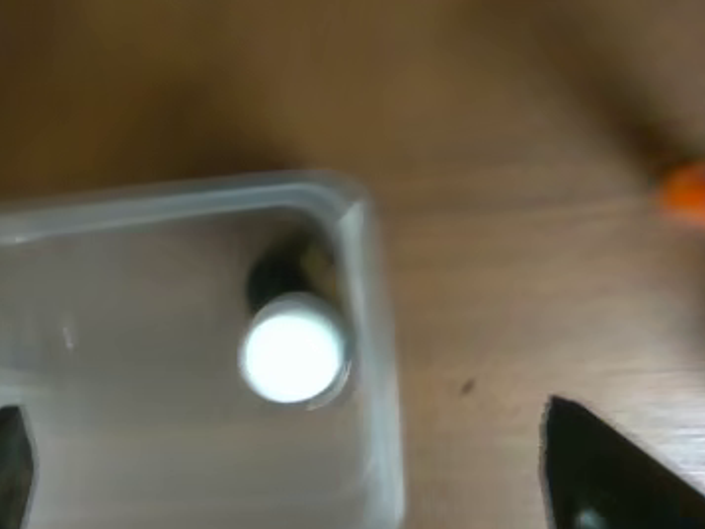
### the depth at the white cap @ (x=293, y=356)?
20.1 centimetres from the camera.

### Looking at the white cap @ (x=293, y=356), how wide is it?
About 3.2 centimetres.

